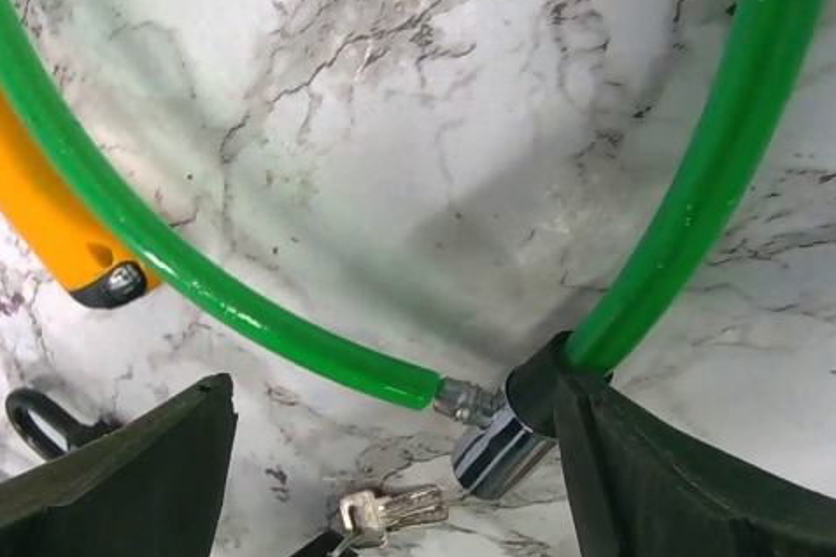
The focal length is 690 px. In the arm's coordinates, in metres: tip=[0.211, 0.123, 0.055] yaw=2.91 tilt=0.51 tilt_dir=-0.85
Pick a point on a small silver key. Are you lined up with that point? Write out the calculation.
Small silver key: pixel (372, 514)
Going straight down, the gripper lands at: (471, 292)
Error right in the picture ~ -0.035 m
Error up in the picture ~ -0.102 m
Picture right, in the arm's axes = (cos(yaw), sin(yaw)) = (cos(2.91), sin(2.91)) = (-0.973, 0.230)
Picture up, in the arm's axes = (-sin(yaw), cos(yaw)) = (-0.230, -0.973)
Move = error right * picture right + error up * picture up = -0.035 * (-0.973, 0.230) + (-0.102) * (-0.230, -0.973) = (0.058, 0.091) m
Target = tip + move = (0.211, 0.123) + (0.058, 0.091) = (0.269, 0.214) m
Length of the move = sqrt(0.058**2 + 0.091**2) = 0.108 m
Lined up (within 0.02 m)? 0.108 >= 0.02, so no
